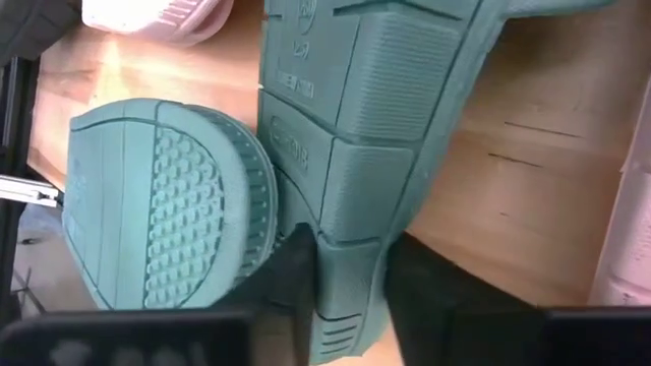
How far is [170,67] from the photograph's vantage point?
0.794 feet

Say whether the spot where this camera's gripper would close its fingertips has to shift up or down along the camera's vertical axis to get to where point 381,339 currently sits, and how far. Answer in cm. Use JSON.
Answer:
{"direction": "down", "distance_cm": 5.0}

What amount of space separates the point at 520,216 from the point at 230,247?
101 millimetres

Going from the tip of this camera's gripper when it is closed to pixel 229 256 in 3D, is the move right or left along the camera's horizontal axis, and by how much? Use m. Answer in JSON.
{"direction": "left", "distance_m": 0.041}

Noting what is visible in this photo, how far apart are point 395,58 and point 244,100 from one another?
14.1 centimetres

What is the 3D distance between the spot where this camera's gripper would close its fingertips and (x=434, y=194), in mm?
45

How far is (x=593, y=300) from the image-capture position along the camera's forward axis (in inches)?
4.14

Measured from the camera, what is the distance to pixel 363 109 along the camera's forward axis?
0.245 ft

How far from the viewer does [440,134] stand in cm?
8.1

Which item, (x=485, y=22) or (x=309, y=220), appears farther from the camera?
(x=309, y=220)

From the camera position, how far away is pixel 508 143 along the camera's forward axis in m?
0.121

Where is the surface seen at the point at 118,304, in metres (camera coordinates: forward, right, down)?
(0.132, -0.083, 0.050)

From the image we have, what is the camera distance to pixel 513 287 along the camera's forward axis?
0.118 m

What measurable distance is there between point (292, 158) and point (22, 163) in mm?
472

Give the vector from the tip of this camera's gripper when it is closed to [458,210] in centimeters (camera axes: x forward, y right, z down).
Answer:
(2.1, 4.2, -0.7)

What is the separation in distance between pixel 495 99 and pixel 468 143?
0.019 m

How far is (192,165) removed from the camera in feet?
0.369

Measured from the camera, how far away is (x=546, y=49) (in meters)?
0.115

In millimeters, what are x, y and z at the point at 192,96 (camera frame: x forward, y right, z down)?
(225, -90, -58)

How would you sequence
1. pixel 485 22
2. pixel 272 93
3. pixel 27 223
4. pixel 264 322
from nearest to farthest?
pixel 264 322 → pixel 485 22 → pixel 272 93 → pixel 27 223

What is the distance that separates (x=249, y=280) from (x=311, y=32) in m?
0.069

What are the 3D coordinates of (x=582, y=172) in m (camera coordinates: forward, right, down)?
(0.108, 0.085, -0.003)

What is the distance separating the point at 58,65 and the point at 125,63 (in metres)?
0.158

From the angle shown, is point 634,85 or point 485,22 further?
point 634,85

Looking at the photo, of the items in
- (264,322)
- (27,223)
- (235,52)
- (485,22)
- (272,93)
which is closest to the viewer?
(264,322)

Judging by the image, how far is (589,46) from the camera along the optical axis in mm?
108

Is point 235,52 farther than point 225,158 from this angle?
Yes
